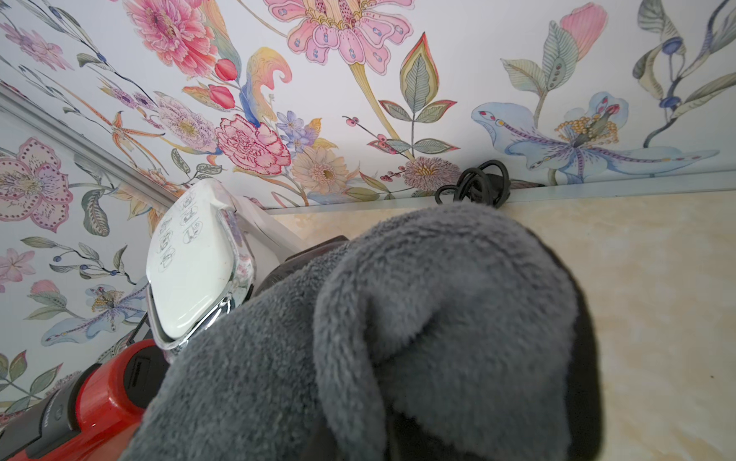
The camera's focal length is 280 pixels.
the depth at the spot at (242, 73)?
Approximately 35.4 cm.
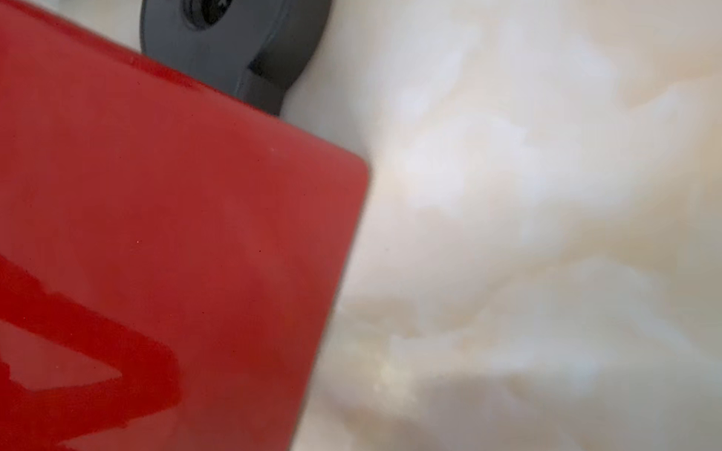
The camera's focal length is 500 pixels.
the depth at the spot at (440, 288)?
Approximately 11.8 cm.
